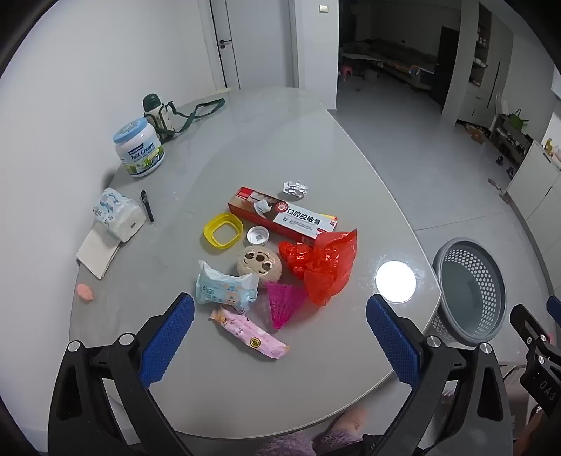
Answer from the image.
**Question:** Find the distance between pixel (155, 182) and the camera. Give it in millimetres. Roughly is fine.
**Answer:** 541 mm

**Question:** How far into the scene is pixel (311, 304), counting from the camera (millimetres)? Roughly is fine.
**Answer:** 330 mm

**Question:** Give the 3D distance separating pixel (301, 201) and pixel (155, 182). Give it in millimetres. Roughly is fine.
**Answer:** 431 mm

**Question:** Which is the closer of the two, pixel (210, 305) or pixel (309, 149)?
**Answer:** pixel (210, 305)

